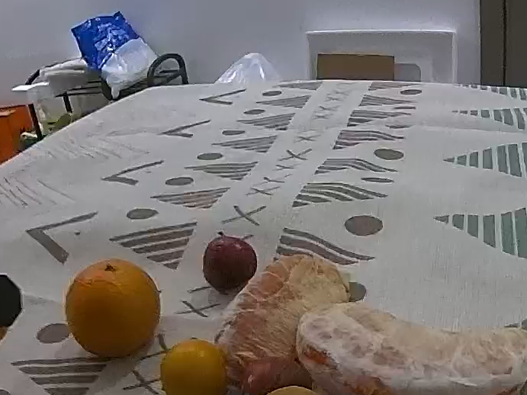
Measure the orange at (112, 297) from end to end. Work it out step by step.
Actual size ≈ 4.1 cm
Endpoints: (112, 258), (112, 357)
Size in pixels = 357 - 258 = 99 px
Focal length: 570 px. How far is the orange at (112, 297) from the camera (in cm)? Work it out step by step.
Depth = focal length * actual size / size in pixels = 570 * 4.1 / 99 = 23.6 cm
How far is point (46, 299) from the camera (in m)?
0.274
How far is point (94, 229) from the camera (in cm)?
31.4
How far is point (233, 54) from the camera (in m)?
1.828
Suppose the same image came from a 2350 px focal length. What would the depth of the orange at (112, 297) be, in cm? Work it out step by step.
Depth = focal length * actual size / size in pixels = 2350 * 4.1 / 99 = 97.3 cm
